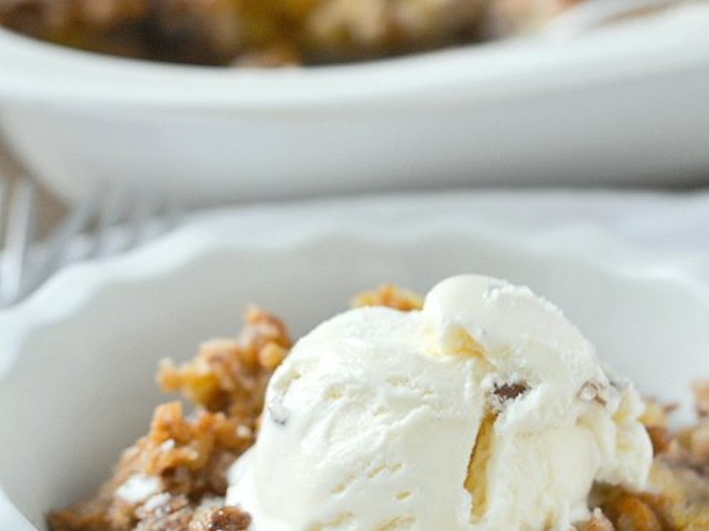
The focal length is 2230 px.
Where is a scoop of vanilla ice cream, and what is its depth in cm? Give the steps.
Position in the image: (437, 434)
Endpoints: (231, 488), (632, 388)
Size in the image = sqrt((632 - 231)^2 + (488 - 388)^2) = 413 px
True size ≈ 6.4 cm
Distance from the camera = focal length * true size / size in the image = 2230 * 6.4 / 413 = 34.6 cm
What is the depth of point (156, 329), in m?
0.414
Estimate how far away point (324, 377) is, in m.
0.351
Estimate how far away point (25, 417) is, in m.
0.380
